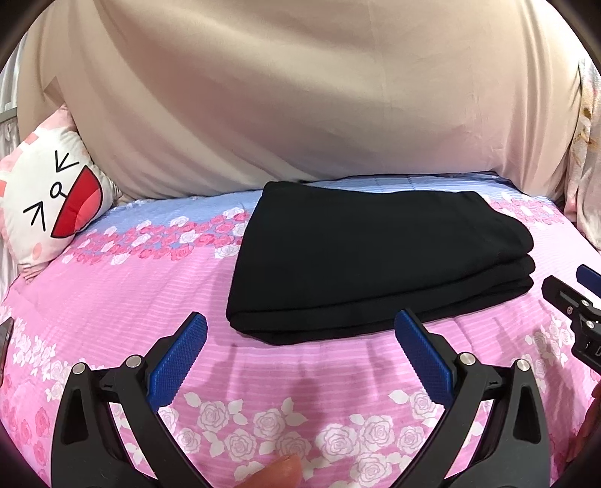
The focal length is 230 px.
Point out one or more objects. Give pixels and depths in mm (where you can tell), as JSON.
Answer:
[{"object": "white cartoon-face pillow", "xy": [52, 202]}, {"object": "beige quilt", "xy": [300, 94], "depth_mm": 257}, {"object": "pink rose-print bedspread", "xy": [262, 382], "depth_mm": 135}, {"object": "black pants", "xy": [375, 255], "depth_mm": 176}]

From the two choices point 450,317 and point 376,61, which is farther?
point 376,61

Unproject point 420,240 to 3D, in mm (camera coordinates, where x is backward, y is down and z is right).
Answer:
(-183, -3, 106)

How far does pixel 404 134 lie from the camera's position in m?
0.297

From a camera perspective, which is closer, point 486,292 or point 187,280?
point 486,292

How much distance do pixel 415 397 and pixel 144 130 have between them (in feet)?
1.682

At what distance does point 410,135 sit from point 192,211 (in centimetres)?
38.9

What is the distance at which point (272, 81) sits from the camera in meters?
0.243

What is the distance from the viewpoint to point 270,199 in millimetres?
271

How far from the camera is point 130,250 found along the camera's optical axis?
0.964 feet

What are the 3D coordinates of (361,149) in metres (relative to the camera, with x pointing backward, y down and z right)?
(-0.331, -0.147, 0.097)

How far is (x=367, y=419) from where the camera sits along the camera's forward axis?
10.5cm

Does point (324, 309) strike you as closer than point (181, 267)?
Yes

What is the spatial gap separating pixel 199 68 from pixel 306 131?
0.188 m

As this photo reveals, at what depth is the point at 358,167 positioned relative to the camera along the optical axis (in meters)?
0.373

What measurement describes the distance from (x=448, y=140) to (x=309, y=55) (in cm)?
25.8

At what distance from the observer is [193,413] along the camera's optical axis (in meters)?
0.111

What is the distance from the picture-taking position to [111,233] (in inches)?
13.87
